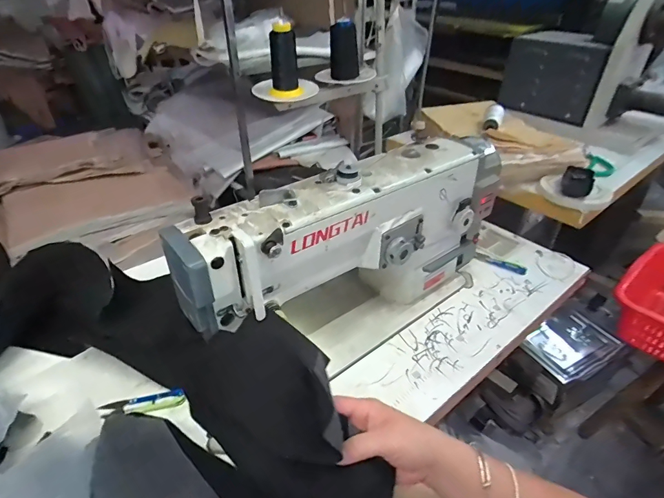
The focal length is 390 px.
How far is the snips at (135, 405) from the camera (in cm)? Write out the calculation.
Endpoints: (99, 414), (185, 395)
Real size ≈ 11.1 cm
Apparent size = √((185 - 99)² + (414 - 395)²) = 88 px
Depth = focal length · real size / apparent size = 390 · 11.1 / 88 = 49.2 cm
